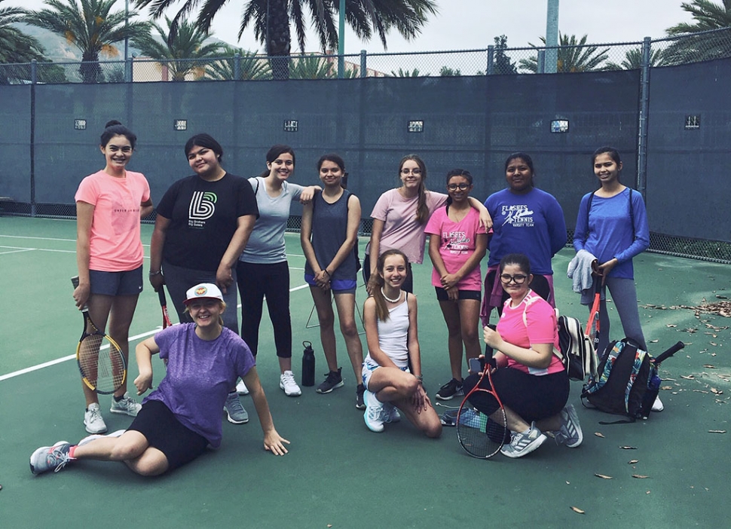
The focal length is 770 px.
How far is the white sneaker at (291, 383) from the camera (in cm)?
541.0
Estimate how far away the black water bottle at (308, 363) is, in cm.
562.5
